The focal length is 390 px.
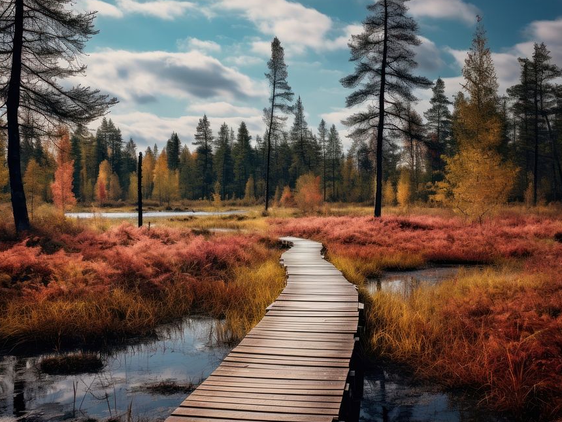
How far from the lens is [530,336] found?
18.2ft

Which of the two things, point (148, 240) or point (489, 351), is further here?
point (148, 240)

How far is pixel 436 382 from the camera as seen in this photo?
579cm

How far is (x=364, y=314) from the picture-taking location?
774cm

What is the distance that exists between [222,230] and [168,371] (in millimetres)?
17466

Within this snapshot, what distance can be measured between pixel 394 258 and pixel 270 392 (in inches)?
430

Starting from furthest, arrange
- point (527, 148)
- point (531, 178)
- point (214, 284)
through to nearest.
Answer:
point (531, 178)
point (527, 148)
point (214, 284)

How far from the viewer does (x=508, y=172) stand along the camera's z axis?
23.0 metres

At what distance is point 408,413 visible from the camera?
196 inches

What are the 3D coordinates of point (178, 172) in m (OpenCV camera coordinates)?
(-19.38, -7.25, 73.78)

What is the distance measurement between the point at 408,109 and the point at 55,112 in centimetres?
1831

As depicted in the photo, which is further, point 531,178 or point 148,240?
point 531,178

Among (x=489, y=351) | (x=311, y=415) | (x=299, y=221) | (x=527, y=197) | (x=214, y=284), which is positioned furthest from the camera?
(x=527, y=197)

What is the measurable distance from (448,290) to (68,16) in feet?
55.8

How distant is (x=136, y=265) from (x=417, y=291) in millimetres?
7335

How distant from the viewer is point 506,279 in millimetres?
9382

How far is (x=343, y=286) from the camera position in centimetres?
942

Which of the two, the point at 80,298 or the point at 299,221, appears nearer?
the point at 80,298

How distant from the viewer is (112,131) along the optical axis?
79587 mm

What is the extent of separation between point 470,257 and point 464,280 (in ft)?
18.3

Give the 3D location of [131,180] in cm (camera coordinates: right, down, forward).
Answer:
(-2754, -554, 7221)

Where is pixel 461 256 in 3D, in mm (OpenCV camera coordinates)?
(6962, 1739, 15208)

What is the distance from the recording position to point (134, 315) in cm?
842
